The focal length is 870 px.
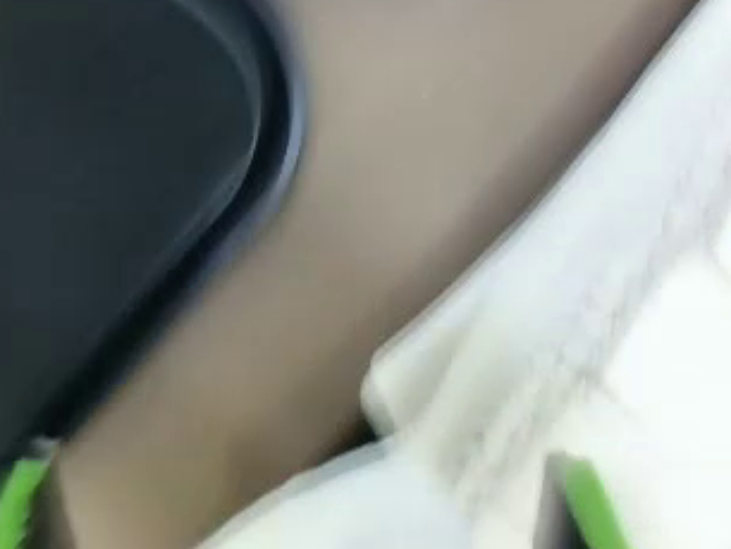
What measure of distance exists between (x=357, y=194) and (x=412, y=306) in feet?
0.122

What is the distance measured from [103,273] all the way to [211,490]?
78 millimetres

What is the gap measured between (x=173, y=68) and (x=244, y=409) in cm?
10.9

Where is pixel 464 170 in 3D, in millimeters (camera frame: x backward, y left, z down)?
(-254, -30, -30)

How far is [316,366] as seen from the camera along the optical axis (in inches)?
10.41

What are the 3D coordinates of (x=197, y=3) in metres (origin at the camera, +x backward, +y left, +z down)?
(-0.257, 0.051, -0.084)

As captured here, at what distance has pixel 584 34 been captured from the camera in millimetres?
249

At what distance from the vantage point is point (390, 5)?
0.255 metres

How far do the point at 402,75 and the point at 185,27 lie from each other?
6.9cm

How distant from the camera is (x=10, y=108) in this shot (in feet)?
0.853

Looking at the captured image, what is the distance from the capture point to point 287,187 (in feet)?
0.844

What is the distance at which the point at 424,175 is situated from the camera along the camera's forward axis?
0.835 ft

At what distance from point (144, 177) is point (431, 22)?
0.100 metres

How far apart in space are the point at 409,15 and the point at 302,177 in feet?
0.194

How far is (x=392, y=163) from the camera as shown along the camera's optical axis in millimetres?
255

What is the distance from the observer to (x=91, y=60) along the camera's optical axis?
25.9 centimetres

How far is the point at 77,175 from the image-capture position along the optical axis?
0.263m

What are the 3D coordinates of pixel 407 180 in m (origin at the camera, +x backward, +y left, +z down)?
(-0.255, -0.013, -0.028)
